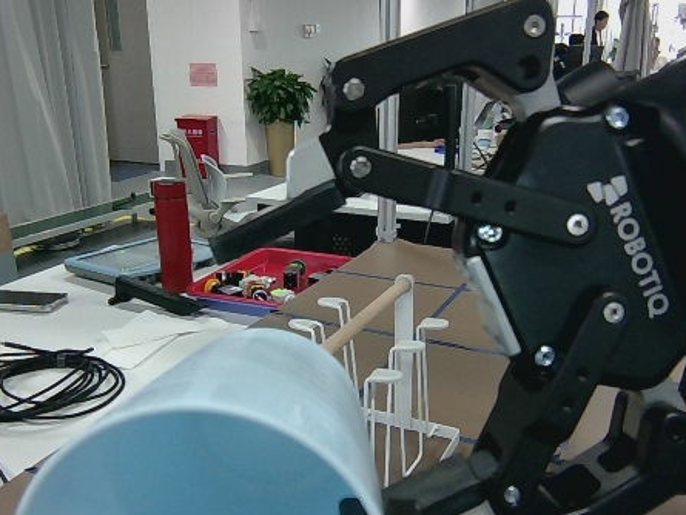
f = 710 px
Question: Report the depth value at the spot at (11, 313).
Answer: 51.8 in

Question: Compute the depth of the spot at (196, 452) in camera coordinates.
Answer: 8.1 in

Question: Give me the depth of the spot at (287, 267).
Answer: 57.3 in

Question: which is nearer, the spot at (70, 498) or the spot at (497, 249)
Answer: the spot at (70, 498)

